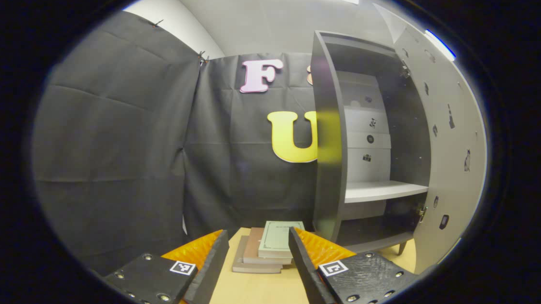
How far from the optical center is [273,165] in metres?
0.849

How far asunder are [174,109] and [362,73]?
1140 millimetres

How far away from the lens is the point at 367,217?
57.8cm

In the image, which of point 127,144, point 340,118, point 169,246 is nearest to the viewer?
point 340,118

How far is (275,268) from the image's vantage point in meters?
0.393

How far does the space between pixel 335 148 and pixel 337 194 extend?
0.148 metres

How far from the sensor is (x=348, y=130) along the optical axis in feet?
2.174

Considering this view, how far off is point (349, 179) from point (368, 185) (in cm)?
14.1

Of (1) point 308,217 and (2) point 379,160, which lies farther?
(1) point 308,217

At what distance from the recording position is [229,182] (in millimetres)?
873

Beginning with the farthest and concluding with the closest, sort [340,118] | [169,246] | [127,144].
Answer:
[169,246] → [127,144] → [340,118]

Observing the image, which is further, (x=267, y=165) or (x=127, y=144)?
(x=267, y=165)

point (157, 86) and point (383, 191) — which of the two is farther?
point (157, 86)

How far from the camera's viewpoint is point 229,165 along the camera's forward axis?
0.882 meters

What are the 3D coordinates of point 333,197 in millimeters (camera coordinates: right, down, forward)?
(185, 150, 406)

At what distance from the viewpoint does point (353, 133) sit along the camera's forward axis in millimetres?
655

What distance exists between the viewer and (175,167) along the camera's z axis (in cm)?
77.8

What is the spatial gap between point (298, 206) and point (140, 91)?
3.630 ft

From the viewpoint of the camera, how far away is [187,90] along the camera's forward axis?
0.883 metres

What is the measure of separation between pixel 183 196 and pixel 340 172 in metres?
0.886

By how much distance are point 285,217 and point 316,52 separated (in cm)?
94.7

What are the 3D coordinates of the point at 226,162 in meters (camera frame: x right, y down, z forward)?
(-0.262, 0.068, 0.883)

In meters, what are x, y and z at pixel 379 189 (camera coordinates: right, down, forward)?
(0.371, 0.140, 0.411)
